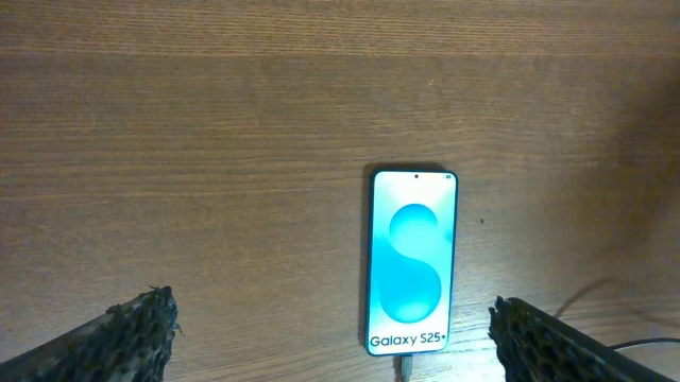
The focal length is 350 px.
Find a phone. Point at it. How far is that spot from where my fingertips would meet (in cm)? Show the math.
Where the fingertips would meet: pixel (337, 313), depth ≈ 9.5 cm
Phone: pixel (414, 194), depth ≈ 28.8 cm
Forward = object depth - fingertip depth = 28.8 - 9.5 = 19.3 cm
Right of the fingertips ≈ 6.3 cm
Down from the fingertips ≈ -3.1 cm
Total distance = sqrt(forward^2 + right^2 + down^2) = sqrt(19.3^2 + 6.3^2 + (-3.1)^2) = 20.5 cm
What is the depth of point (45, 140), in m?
0.241
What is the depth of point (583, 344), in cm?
6.7
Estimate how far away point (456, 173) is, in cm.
30.4
